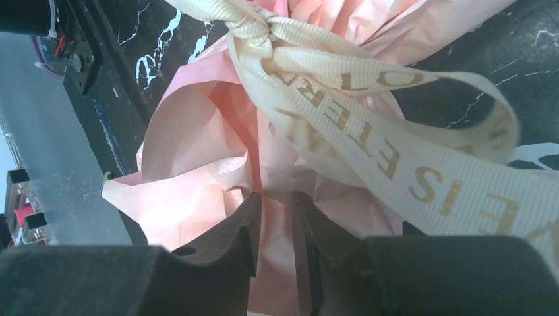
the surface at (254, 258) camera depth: 4.4 in.
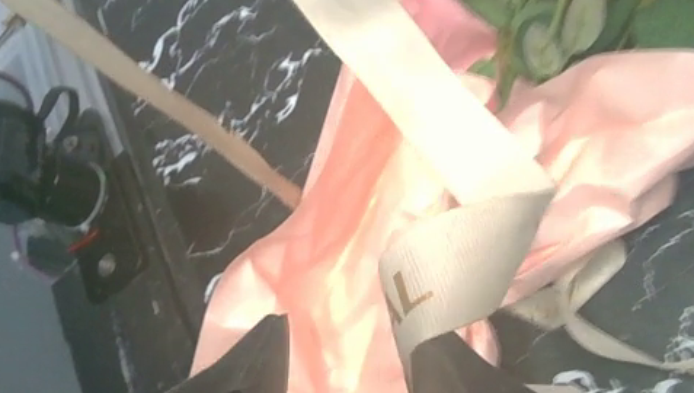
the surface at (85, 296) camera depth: 22.3 in.
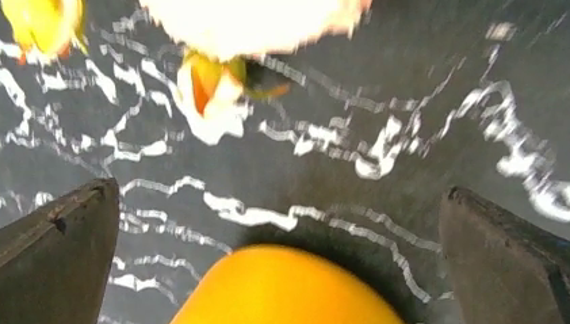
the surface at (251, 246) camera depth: 11.9 in.
